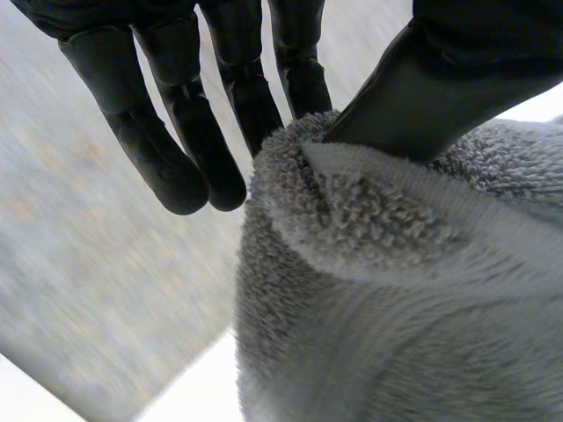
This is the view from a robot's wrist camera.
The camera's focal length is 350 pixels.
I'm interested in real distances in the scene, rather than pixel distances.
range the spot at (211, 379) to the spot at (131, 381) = 0.172 m
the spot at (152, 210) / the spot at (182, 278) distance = 0.135 m
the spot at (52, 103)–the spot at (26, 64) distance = 0.066 m
